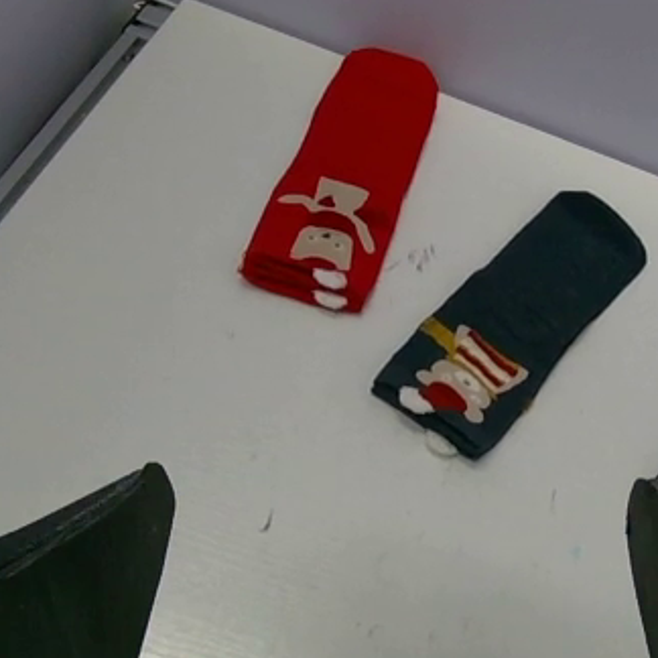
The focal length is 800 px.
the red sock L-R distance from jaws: Left by 66 mm.
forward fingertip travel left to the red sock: 336 mm.
